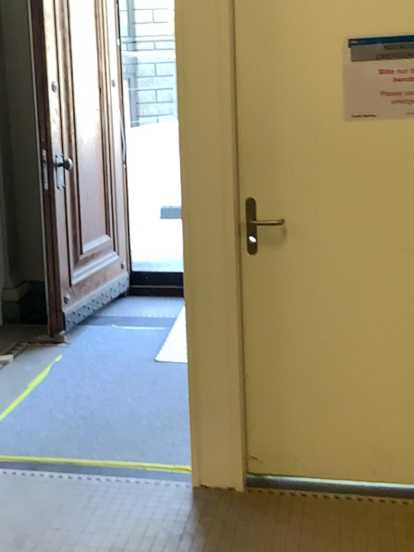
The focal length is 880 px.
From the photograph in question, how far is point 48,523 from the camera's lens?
10.4ft

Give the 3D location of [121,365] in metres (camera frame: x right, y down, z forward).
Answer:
(-0.46, 0.49, 4.80)

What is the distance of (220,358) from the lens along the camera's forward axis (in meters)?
3.31

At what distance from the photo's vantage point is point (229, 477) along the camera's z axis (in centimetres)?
343

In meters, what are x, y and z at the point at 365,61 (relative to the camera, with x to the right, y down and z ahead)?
(0.56, -0.76, 3.08)

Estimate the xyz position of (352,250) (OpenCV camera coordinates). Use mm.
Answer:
(531, -94, 3252)

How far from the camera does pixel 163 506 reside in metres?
3.29

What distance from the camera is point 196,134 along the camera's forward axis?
314 cm

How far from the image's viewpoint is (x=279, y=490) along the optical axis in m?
3.44

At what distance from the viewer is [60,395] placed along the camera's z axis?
4.40 m

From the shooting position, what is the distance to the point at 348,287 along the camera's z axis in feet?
10.8

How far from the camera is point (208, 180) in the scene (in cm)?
316
